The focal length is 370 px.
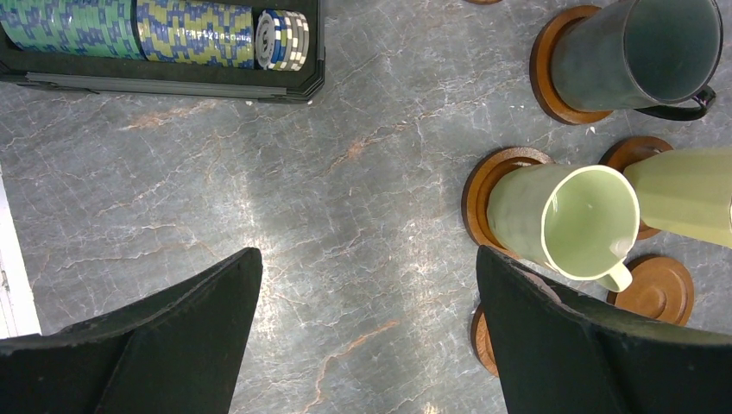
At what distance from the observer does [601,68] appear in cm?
29.0

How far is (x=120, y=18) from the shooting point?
0.724ft

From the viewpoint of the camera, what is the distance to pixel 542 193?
0.27 m

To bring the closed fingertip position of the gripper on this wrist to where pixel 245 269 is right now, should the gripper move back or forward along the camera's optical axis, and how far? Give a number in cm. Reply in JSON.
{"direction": "back", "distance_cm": 2.0}

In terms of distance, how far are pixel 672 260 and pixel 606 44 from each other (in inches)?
10.81

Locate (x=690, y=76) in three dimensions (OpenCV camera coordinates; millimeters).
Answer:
(253, -105, 294)

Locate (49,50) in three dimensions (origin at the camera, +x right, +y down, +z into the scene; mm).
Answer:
(-198, -97, 227)

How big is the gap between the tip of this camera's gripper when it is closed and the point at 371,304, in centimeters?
21.5

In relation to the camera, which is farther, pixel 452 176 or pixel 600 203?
pixel 452 176

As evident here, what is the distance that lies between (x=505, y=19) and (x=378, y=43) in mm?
124

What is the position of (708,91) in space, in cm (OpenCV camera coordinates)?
(27.0, -9.3, 29.7)

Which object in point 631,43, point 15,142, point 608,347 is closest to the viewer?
point 608,347

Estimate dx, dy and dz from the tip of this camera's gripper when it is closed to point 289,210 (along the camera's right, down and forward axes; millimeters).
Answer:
(-69, -16, 175)

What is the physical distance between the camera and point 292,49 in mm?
249

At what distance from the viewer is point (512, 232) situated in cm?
30.7

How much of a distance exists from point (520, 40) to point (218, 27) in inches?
10.53

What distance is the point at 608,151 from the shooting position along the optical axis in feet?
1.26

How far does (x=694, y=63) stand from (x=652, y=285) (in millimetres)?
240

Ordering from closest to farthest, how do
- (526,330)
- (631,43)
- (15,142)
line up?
(526,330) → (15,142) → (631,43)

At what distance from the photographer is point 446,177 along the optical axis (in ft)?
1.15

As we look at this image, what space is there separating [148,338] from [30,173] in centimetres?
30.0

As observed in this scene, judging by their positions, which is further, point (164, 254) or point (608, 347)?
point (164, 254)

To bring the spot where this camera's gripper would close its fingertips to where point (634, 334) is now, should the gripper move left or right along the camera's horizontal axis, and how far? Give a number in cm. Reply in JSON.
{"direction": "right", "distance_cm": 4.8}

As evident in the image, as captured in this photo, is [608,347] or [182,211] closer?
[608,347]

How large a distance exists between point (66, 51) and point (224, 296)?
0.731 feet

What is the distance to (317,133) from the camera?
32.0cm

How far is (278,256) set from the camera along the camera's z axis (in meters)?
0.33
